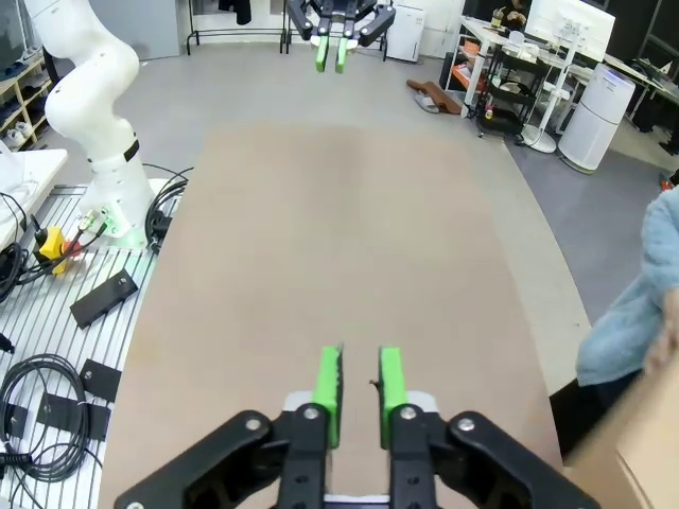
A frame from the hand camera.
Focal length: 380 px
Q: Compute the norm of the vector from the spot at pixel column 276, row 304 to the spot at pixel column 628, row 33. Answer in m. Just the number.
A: 5.175
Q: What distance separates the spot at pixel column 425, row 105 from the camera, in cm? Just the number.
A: 294.6
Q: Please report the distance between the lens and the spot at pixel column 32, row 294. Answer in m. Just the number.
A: 0.645
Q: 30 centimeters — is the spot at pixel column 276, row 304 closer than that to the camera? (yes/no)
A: no
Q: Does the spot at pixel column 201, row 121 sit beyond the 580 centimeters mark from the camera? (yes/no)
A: no
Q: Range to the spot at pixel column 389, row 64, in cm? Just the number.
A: 356.5
